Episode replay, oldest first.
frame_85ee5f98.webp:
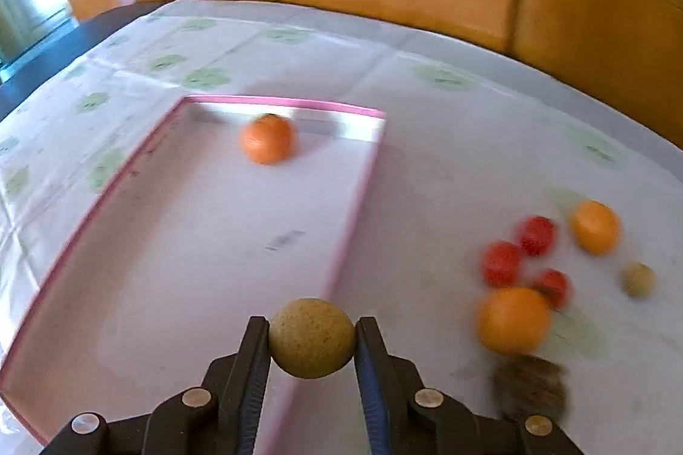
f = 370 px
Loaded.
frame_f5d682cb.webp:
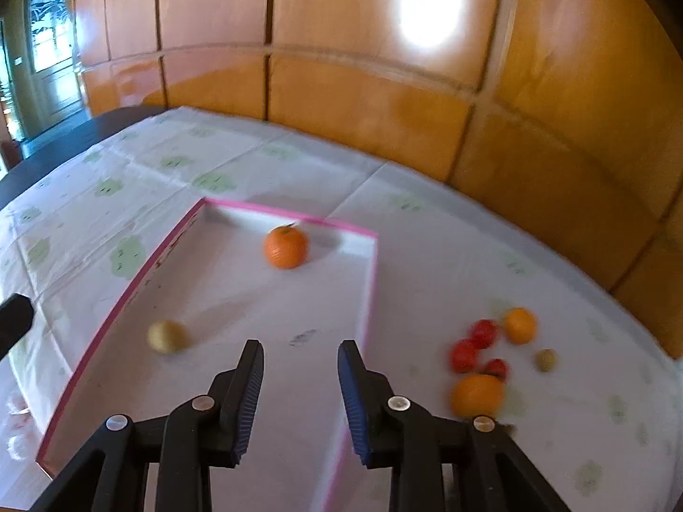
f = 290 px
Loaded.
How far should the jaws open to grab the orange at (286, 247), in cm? 4.1
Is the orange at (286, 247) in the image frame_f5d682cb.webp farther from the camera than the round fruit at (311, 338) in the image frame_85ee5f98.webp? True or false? true
